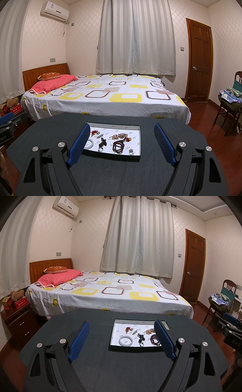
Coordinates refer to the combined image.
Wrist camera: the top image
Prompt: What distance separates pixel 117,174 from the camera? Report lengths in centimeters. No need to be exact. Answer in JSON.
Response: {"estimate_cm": 29}

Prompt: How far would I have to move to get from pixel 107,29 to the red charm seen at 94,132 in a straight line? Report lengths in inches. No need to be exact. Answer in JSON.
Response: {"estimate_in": 80}

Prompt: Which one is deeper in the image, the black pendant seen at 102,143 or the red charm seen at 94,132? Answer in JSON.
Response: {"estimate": "red charm"}

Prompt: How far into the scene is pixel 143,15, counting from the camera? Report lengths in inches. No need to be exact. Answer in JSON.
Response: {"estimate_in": 59}

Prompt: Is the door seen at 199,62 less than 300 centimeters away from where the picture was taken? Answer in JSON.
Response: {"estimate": true}

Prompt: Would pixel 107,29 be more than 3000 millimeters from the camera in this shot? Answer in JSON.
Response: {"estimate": false}

